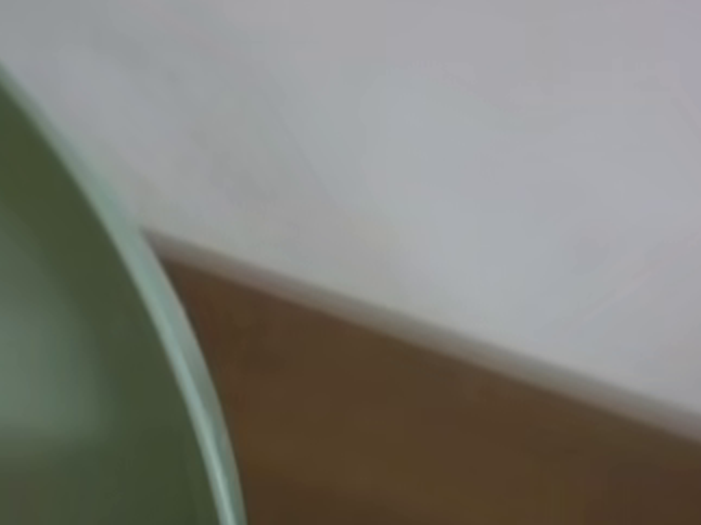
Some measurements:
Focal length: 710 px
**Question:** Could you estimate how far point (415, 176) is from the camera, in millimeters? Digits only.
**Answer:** 424

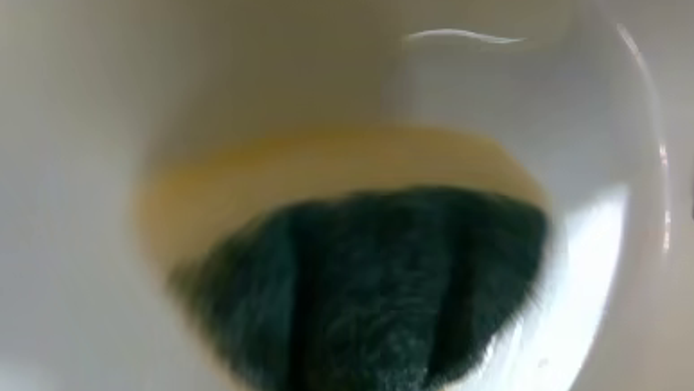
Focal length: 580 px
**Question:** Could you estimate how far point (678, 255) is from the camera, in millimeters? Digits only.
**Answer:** 123

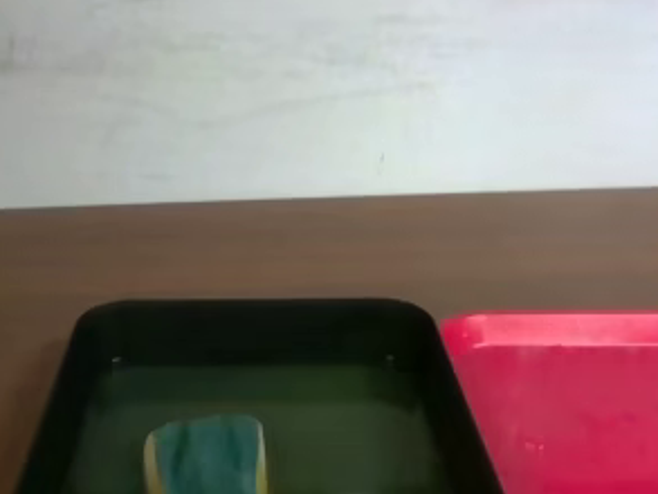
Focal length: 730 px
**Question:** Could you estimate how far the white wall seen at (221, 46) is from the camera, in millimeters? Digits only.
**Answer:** 568

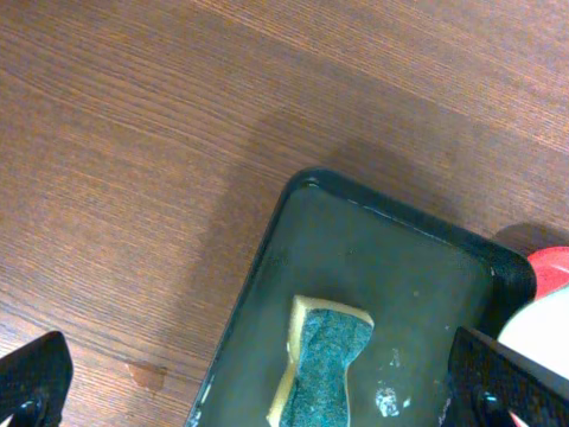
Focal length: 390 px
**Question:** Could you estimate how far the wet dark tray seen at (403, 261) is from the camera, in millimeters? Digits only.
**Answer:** 300

